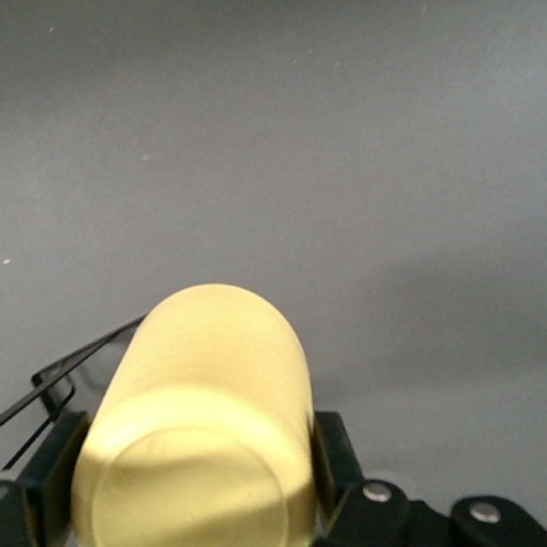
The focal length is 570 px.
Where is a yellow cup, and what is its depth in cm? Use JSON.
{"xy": [195, 500], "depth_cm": 12.5}
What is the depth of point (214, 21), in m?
0.371
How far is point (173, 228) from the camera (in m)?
0.392
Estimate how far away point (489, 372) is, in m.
0.371
